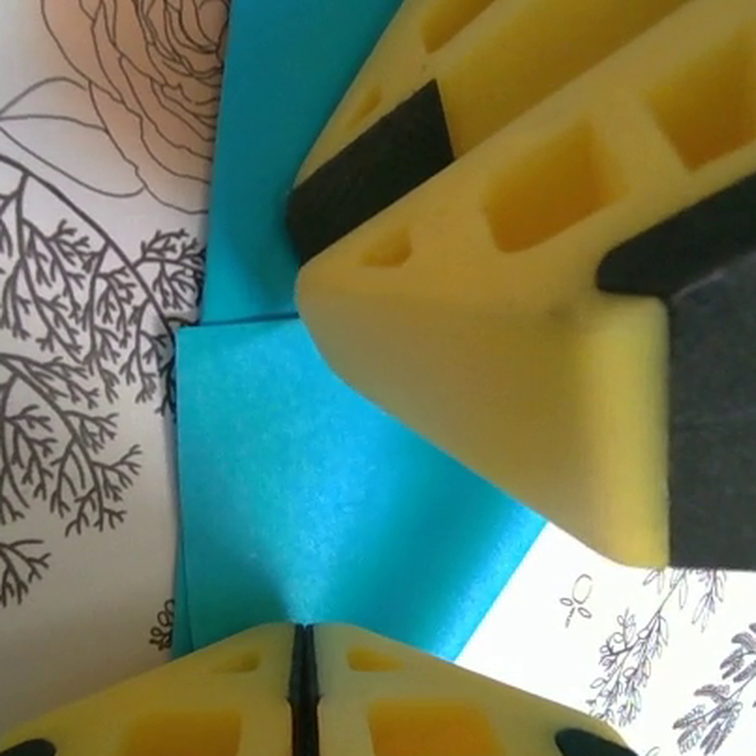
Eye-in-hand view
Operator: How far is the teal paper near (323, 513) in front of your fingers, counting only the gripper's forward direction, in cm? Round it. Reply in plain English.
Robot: The remaining forward travel before the fingers are even with the teal paper near (323, 513) is 1 cm.
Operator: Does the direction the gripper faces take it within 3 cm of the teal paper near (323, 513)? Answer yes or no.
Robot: Yes.
